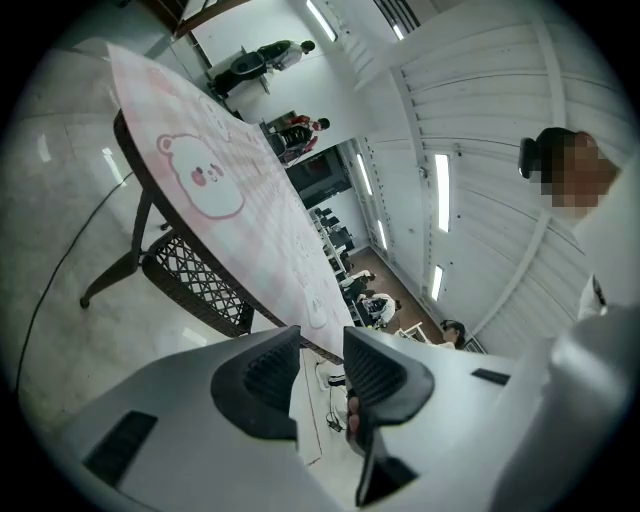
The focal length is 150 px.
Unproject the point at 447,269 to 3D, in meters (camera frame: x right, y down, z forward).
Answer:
(2.693, 0.312, 2.631)

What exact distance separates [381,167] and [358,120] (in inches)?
45.01

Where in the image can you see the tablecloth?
[225,170]

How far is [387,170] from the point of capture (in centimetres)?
290.1

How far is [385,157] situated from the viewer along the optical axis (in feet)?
8.835

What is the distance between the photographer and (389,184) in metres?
3.132

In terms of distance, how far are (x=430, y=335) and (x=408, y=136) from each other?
4620mm

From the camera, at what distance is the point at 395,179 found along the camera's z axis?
9.315 ft

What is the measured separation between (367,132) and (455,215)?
2.292 meters

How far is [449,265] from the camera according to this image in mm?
2528

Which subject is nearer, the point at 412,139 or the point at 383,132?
the point at 412,139

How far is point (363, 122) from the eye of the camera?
7.806 ft

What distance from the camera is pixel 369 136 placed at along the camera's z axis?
2.680m

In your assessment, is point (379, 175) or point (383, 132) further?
point (379, 175)

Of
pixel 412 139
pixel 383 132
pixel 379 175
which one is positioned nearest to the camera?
pixel 412 139

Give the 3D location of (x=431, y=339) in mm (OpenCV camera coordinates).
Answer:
(3001, 2288, 3208)

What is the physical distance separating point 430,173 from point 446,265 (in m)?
1.891

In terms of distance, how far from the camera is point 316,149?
267.1 centimetres
